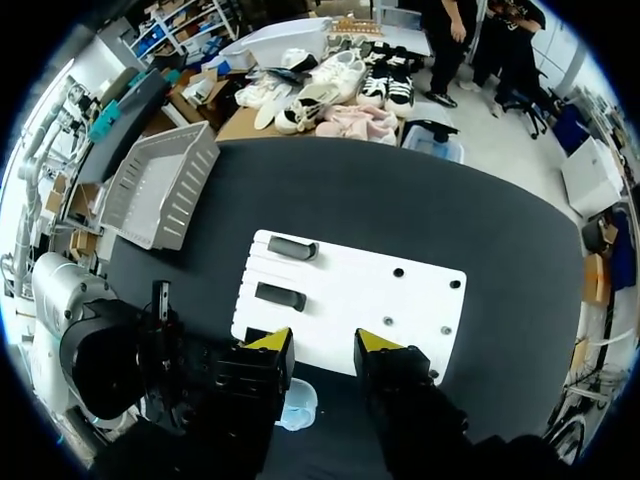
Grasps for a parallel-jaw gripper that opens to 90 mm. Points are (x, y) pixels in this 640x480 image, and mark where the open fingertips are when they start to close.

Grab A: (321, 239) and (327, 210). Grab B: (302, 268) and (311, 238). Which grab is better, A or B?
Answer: B

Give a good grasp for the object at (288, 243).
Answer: [[292, 267], [300, 235]]

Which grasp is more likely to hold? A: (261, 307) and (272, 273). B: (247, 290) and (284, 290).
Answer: A

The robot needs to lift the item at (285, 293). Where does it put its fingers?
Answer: [[281, 312], [289, 280]]

